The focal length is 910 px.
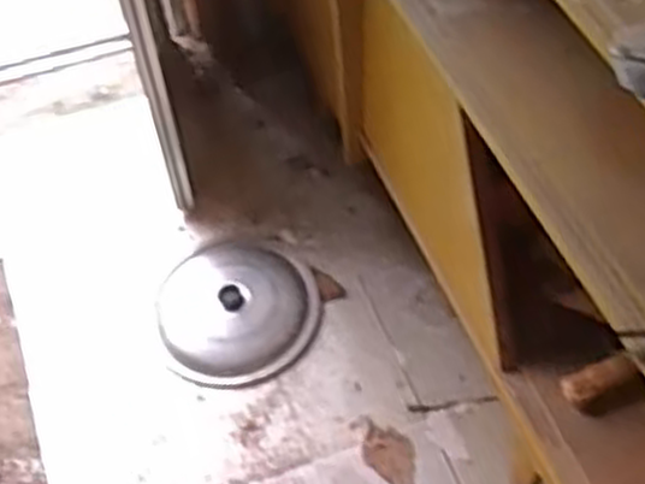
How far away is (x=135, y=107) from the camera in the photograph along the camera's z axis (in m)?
1.901

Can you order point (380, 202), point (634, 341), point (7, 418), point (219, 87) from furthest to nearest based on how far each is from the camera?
point (219, 87) > point (380, 202) > point (7, 418) > point (634, 341)

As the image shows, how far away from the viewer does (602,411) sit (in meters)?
1.170

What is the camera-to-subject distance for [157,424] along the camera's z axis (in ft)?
4.811

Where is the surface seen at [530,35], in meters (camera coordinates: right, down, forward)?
(0.248, -0.247, 1.084)

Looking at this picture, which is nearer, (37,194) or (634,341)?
(634,341)

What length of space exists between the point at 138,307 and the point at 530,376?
719mm

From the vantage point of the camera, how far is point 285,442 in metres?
1.431

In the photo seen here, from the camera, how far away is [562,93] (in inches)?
42.51

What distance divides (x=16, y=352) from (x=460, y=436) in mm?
753

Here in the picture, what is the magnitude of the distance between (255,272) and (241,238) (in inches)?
3.33

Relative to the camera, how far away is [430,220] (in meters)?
1.320

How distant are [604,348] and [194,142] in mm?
916

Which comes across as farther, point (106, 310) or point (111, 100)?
point (111, 100)

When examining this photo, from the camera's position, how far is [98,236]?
170.1 centimetres

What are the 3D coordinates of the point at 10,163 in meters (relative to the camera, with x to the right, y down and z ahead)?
(-0.611, -0.154, 1.793)

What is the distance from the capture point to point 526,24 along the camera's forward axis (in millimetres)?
1081

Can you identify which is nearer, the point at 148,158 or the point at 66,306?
the point at 66,306

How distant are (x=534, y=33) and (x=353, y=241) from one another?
0.654 meters

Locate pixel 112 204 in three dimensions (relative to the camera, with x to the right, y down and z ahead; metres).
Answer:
(-0.401, -0.072, 1.747)

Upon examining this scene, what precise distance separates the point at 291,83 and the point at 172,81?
1.025 ft

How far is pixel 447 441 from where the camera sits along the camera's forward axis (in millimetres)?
1404

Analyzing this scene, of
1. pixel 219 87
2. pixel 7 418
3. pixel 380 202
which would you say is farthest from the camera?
pixel 219 87
